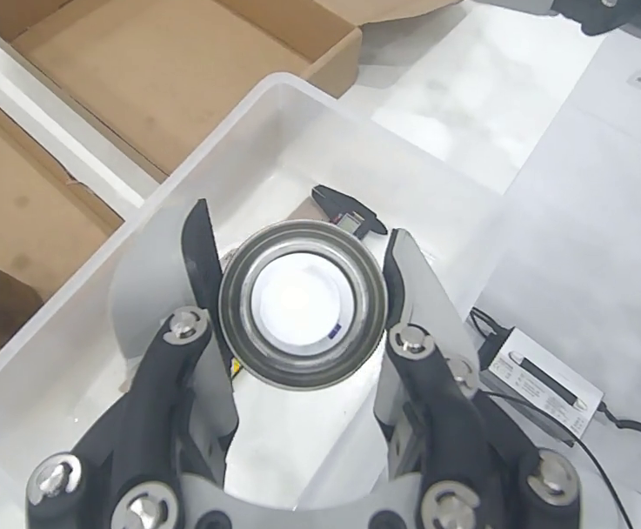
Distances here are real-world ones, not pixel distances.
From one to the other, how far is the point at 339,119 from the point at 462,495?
0.27 m

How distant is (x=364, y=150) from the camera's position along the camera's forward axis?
306 millimetres

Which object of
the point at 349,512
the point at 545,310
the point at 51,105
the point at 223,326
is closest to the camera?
the point at 349,512

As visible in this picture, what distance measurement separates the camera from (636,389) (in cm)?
103.9

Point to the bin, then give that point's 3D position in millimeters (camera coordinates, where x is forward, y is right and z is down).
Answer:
(39, 349), at (234, -164, 50)

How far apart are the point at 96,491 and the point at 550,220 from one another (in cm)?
132.9

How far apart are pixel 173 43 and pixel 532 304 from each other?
1.03 meters

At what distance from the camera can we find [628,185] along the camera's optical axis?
1245 millimetres

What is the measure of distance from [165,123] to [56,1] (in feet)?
0.69

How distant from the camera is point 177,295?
109 mm

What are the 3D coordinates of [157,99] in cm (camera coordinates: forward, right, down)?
(39.0, -16.0, -16.2)

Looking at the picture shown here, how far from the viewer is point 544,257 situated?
114.5 centimetres

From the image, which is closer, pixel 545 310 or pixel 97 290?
pixel 97 290

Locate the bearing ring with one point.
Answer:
(251, 352)

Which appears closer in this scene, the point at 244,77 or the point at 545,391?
the point at 244,77

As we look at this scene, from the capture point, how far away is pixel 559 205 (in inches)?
47.74

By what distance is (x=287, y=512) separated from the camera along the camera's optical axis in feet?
0.21

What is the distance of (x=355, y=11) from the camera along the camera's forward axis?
1.207ft

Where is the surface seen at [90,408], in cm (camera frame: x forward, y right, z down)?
(29.5, -16.5, 10.4)
